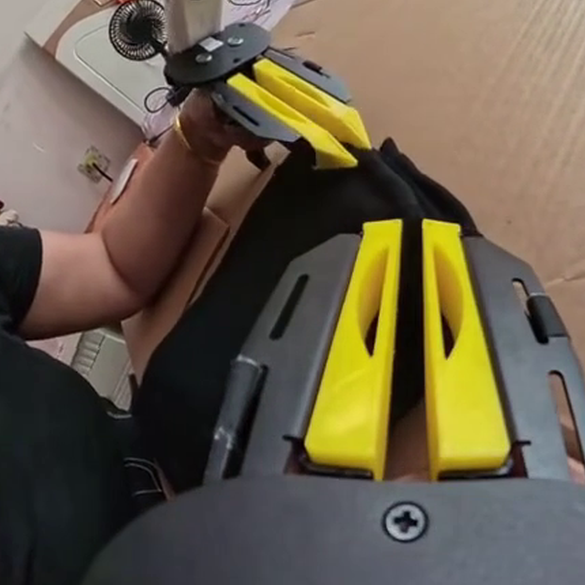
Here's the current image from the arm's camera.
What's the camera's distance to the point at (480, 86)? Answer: 241 mm
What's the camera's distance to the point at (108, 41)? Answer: 1134 mm
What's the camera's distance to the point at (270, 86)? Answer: 246 mm
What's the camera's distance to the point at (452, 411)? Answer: 65 mm
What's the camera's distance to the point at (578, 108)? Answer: 172 mm
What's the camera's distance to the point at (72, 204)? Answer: 1461 mm
